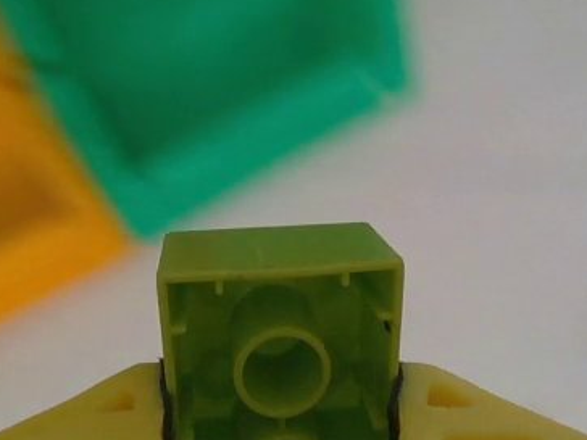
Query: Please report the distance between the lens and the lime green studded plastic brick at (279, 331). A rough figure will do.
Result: 8 centimetres
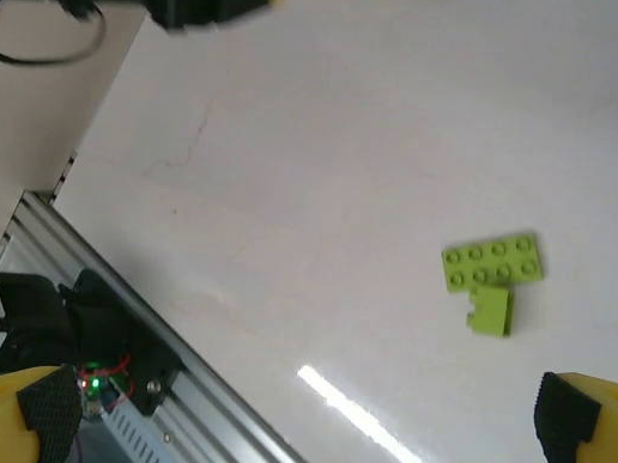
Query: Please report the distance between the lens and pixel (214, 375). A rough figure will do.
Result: 45 centimetres
